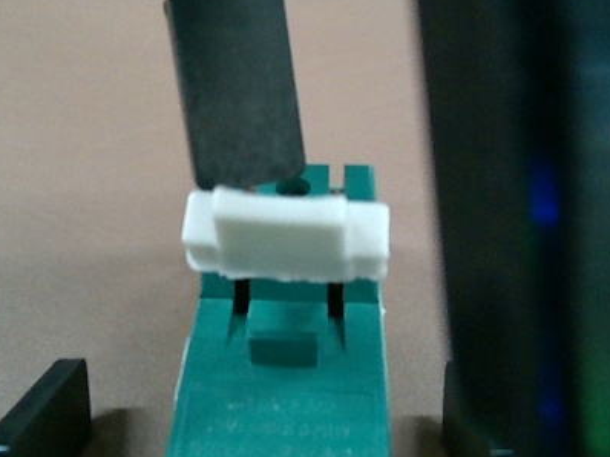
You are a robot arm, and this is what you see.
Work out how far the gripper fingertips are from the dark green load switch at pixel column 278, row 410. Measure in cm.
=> 5 centimeters
